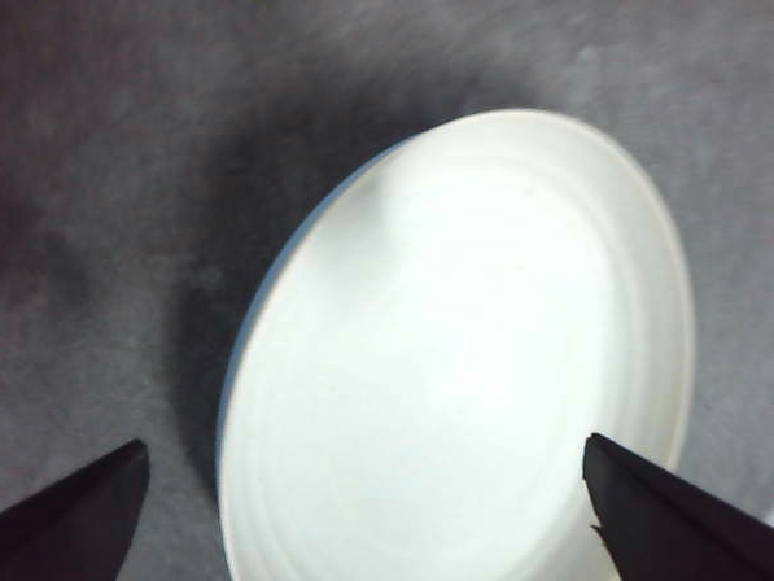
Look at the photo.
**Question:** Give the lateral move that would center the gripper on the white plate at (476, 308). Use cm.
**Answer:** 3.9 cm to the right

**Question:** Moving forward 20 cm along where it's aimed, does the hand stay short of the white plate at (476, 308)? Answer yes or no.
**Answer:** no

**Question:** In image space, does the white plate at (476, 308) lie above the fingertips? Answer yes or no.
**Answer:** yes

